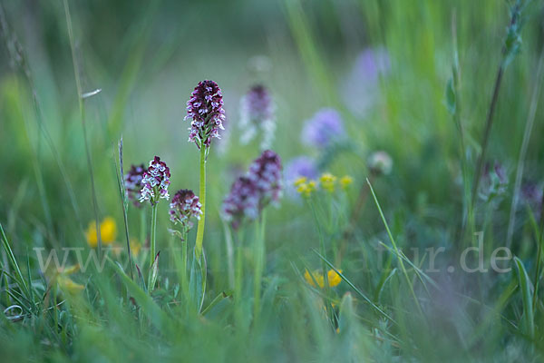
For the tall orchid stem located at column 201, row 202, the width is 3 mm.
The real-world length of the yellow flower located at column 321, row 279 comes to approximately 24 mm.
